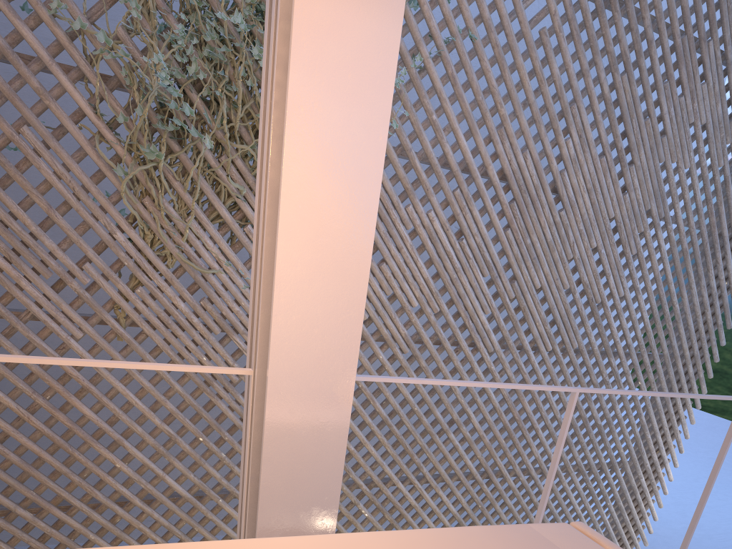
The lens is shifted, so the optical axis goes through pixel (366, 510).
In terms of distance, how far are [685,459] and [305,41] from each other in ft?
28.6

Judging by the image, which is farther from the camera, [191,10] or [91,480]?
[91,480]

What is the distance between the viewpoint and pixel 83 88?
2.98 m

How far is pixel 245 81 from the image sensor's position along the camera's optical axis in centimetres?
209

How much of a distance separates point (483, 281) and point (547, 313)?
56 centimetres

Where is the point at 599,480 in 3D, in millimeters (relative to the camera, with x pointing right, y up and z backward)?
(1595, 207, -4018)

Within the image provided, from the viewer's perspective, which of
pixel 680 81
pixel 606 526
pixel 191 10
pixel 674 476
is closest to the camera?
pixel 191 10

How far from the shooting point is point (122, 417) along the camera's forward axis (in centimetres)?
236

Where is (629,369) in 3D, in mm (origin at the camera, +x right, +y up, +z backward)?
(1650, 884, -3685)

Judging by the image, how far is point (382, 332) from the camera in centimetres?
275

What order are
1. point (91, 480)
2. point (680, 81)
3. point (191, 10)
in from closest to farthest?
point (191, 10)
point (680, 81)
point (91, 480)

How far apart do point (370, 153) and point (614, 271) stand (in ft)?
9.54

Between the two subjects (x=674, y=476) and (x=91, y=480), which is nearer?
(x=91, y=480)

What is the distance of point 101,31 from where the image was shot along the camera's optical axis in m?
1.78

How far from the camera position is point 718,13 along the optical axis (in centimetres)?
404

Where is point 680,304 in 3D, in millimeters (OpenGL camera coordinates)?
(1998, 1316, -3741)

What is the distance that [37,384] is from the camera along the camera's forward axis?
11.4ft

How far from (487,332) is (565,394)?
2.75ft

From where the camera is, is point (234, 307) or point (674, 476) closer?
point (234, 307)

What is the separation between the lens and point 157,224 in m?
2.12

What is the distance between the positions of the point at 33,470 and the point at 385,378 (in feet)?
5.85

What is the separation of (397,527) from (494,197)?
67.7 inches

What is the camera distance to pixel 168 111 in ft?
6.73
